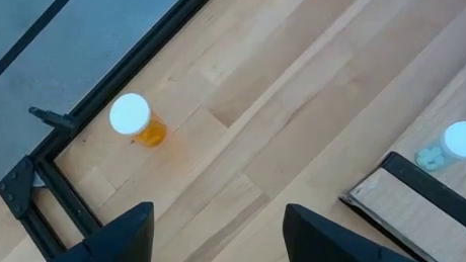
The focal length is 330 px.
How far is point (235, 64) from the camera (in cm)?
40.1
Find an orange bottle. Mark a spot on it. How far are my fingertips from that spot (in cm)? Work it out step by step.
Where the fingertips would meet: at (220, 221), depth ~ 11.0 cm
Orange bottle: at (137, 123), depth ~ 34.5 cm
Ahead = object depth - fingertip depth = 34.5 - 11.0 = 23.5 cm
Right of the fingertips ~ -6.6 cm
Down from the fingertips ~ -6.1 cm
Distance = sqrt(ahead**2 + right**2 + down**2) = sqrt(23.5**2 + (-6.6)**2 + (-6.1)**2) = 25.2 cm
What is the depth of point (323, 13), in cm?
38.4
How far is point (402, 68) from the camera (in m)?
0.35
